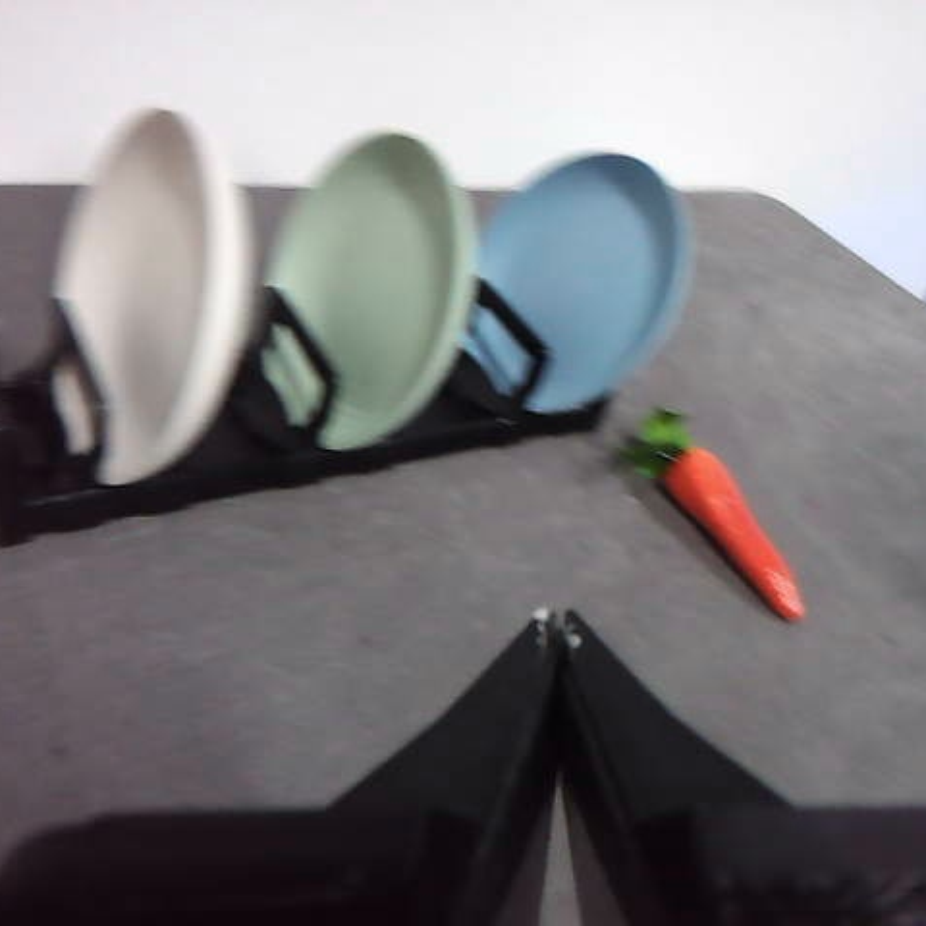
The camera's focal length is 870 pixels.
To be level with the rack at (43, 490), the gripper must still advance 31 cm.
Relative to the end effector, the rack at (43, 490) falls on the left.
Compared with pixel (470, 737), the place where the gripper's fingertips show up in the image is higher.
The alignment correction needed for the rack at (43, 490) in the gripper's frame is 27 cm to the left and 10 cm down.
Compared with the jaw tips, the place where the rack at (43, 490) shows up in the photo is higher.
